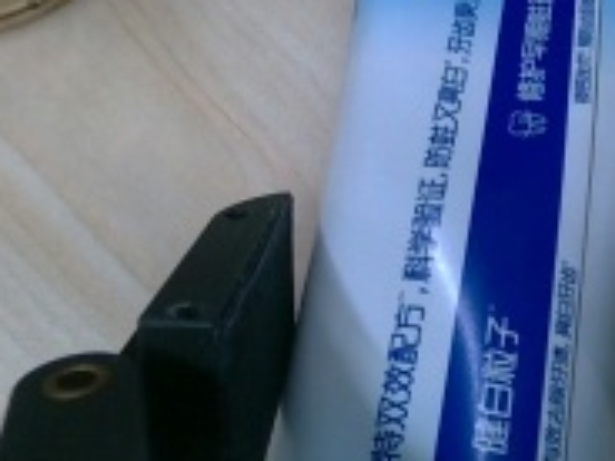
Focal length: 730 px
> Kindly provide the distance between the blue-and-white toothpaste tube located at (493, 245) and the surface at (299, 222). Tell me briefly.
Estimated: 36 mm.
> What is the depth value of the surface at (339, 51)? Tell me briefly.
Maybe 129 mm.
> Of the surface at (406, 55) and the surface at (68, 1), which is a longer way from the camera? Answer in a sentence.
I think the surface at (68, 1).
